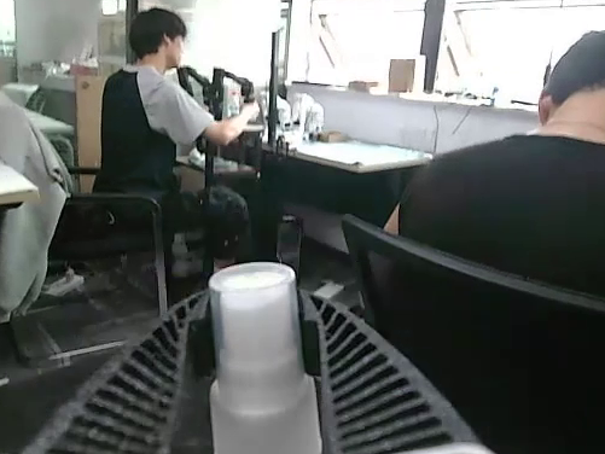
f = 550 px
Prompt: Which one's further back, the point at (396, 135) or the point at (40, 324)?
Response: point at (396, 135)

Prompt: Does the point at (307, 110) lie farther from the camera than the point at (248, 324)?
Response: Yes

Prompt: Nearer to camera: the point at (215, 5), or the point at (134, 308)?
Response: point at (134, 308)

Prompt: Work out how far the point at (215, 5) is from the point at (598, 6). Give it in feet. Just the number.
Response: 6.2

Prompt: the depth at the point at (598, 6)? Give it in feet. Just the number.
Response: 6.9

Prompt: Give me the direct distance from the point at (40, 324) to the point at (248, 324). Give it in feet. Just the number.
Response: 6.7

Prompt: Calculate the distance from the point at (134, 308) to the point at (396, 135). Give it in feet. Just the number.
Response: 4.9

